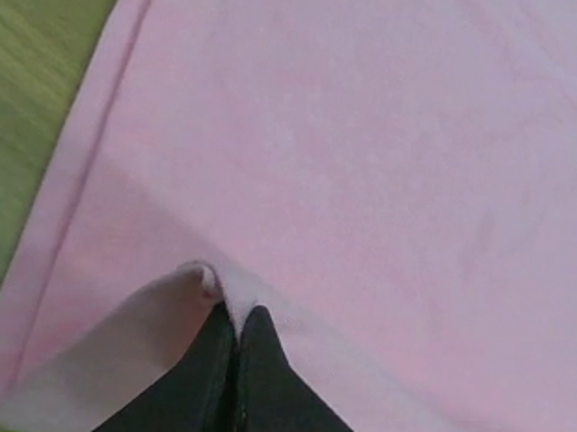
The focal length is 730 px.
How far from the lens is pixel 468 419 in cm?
30.3

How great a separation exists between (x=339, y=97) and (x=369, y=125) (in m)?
0.017

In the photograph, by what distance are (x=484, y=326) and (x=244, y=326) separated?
21.1 cm

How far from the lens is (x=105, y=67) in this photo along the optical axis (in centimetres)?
24.0

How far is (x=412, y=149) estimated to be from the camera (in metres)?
0.309

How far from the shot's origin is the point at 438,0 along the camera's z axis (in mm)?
331

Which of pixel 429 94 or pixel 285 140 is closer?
pixel 285 140

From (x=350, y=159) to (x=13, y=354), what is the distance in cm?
14.6

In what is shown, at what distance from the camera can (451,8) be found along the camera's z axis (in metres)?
0.334

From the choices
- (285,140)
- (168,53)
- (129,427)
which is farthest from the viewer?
(285,140)

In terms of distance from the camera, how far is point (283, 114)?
276mm

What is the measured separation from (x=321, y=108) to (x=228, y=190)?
0.055 meters

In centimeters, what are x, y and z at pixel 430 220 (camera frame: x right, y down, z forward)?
(6.0, 0.2, 30.9)

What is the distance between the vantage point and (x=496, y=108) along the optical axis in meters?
0.341

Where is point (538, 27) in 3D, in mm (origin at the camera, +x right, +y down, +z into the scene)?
(125, -94, 368)

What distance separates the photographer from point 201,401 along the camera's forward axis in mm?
93

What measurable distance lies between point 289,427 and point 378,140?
0.225 metres

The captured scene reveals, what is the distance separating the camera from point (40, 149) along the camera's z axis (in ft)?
0.737

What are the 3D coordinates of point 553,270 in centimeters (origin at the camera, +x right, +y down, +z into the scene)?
(12.5, 2.6, 34.6)

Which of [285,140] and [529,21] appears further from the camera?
[529,21]

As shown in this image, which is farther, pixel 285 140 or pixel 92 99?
pixel 285 140

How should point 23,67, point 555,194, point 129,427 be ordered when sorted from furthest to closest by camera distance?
point 555,194 > point 23,67 > point 129,427

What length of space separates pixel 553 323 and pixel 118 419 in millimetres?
293
